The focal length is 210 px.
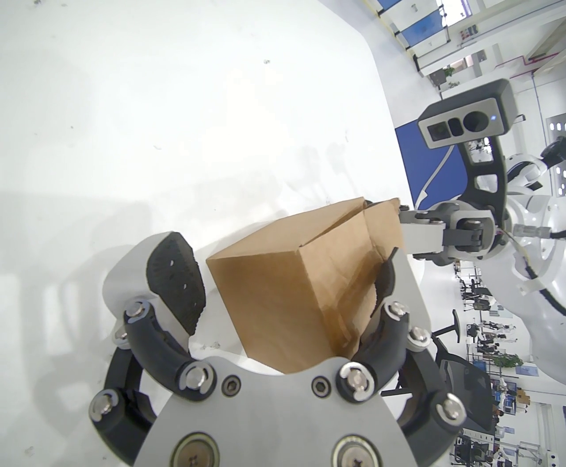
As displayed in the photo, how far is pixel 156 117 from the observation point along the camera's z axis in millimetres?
130

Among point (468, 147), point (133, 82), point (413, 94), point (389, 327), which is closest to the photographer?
point (389, 327)

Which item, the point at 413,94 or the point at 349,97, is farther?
the point at 413,94

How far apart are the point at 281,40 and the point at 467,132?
0.711ft

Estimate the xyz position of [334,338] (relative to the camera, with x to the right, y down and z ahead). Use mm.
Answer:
(26, 44, 94)

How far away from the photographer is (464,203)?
0.188m

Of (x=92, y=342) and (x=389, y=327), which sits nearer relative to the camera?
(x=389, y=327)

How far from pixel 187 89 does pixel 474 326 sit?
26.956 ft

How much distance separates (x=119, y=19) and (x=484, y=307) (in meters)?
8.291

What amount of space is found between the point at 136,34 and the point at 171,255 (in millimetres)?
149

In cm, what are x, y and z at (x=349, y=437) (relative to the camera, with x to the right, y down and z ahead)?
(1.8, 4.7, 4.8)

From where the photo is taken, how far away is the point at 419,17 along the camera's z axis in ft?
11.815

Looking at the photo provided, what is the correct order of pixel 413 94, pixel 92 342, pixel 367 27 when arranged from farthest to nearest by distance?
pixel 413 94
pixel 367 27
pixel 92 342

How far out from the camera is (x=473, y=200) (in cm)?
20.7

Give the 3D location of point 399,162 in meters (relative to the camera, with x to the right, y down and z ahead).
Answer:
(0.297, -0.182, 0.498)

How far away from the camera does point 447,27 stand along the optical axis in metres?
3.959

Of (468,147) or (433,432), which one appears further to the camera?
(468,147)

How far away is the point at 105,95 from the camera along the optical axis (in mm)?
111

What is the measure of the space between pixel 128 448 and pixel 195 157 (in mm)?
149

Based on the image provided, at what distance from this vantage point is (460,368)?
1232 mm

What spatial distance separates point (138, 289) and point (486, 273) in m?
0.364

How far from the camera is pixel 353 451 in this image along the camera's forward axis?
4.5cm

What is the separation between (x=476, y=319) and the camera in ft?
18.338
